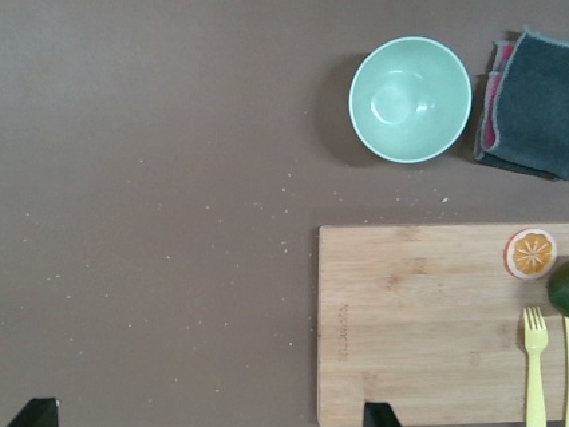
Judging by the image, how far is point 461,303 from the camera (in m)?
0.592

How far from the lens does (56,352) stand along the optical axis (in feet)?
1.901

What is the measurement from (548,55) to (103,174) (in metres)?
0.487

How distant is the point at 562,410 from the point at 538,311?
13.1cm

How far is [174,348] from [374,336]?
0.229 meters

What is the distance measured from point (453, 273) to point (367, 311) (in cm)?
10.3

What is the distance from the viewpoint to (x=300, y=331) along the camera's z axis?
1.958ft

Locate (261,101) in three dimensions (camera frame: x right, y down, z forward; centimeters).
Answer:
(-2.5, -12.0, 55.7)

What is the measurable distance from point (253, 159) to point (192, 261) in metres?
0.133

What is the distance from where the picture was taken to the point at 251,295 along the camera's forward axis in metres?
0.586

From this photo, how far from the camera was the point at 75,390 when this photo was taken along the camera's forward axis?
0.588 m

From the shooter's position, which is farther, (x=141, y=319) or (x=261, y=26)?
(x=141, y=319)

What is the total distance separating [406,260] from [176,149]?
280 mm

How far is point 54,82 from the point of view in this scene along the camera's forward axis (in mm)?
536

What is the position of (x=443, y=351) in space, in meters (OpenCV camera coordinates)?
(0.181, 0.158, 0.600)

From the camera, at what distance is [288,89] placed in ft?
1.829

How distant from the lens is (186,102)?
55.1 cm

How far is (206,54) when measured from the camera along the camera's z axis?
21.47 inches

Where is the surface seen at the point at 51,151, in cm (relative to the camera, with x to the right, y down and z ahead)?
(-25.3, -6.7, 54.6)

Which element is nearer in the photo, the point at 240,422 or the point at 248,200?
the point at 248,200

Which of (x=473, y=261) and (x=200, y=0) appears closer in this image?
(x=200, y=0)
